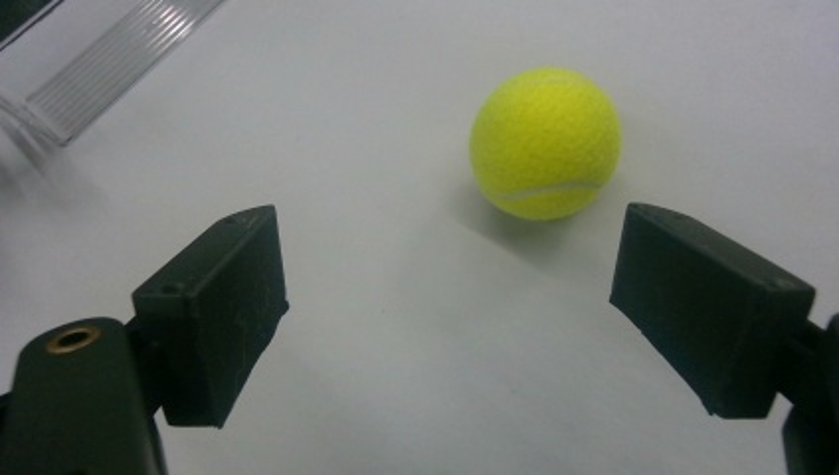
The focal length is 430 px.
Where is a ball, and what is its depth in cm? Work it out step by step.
Pixel: (545, 141)
Edges: (545, 68), (545, 220)
Size in pixels = 220 − 68 = 152 px
True size ≈ 6.4 cm
Distance from the camera = focal length × true size / size in pixels = 430 × 6.4 / 152 = 18.1 cm
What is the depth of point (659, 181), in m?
0.21
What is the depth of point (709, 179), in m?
0.21
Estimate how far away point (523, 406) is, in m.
0.18
